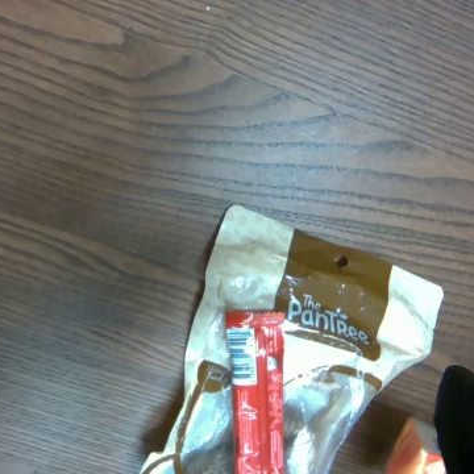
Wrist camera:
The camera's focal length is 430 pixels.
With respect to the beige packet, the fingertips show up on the left side of the frame.
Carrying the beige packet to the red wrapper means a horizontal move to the left in the frame.
